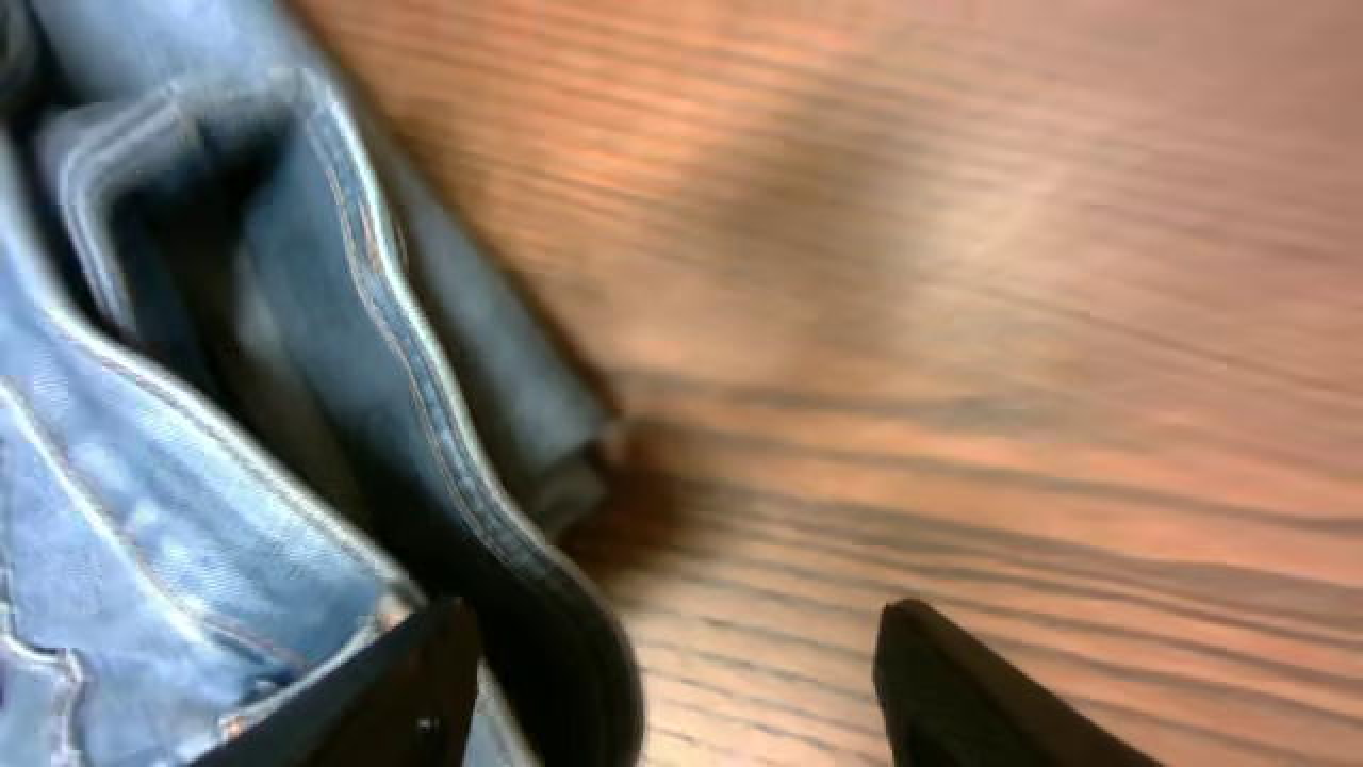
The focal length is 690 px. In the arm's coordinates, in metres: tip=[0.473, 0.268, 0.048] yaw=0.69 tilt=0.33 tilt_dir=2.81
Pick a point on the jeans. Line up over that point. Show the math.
Jeans: pixel (290, 393)
Spot straight below the gripper: (719, 512)
Offset right in the image ≈ -0.083 m
Offset up in the image ≈ 0.025 m
Image right, in the arm's axes = (cos(yaw), sin(yaw)) = (cos(0.69), sin(0.69)) = (0.771, 0.637)
Image up, in the arm's axes = (-sin(yaw), cos(yaw)) = (-0.637, 0.771)
Move = offset right · image right + offset up · image up = -0.083 · (0.771, 0.637) + 0.025 · (-0.637, 0.771) = (-0.080, -0.034) m
Goal = tip + move = (0.473, 0.268) + (-0.080, -0.034) = (0.393, 0.234) m
Distance to move = √((-0.080)² + (-0.034)²) = 0.087 m
Lined up before the move (within 0.02 m)? 0.087 ≥ 0.02, so no
